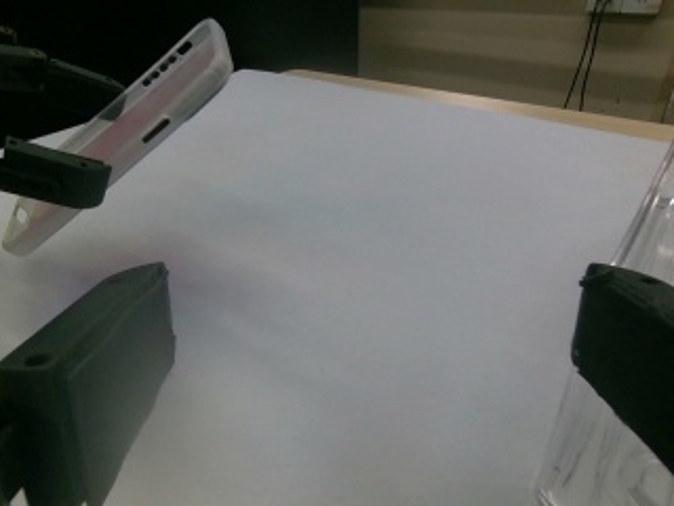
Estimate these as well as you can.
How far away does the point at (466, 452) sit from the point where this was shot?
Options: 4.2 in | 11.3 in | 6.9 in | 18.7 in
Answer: 6.9 in
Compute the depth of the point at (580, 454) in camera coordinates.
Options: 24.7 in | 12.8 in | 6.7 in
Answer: 6.7 in
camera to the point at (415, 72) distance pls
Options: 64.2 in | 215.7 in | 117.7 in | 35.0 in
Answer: 64.2 in
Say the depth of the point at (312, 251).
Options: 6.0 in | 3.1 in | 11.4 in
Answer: 11.4 in
